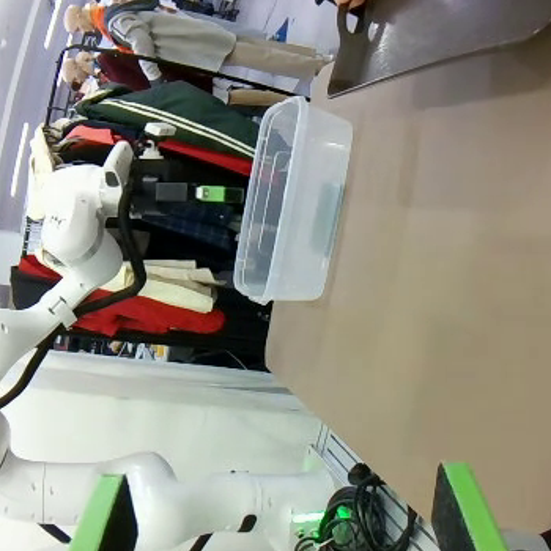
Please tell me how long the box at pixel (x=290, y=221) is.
29.4 cm
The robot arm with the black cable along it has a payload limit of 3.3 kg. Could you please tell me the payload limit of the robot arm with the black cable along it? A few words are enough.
3.3 kg
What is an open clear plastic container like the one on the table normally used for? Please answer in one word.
Storage
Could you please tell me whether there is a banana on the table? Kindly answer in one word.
No
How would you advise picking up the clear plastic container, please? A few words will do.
Grip it gently by the rim
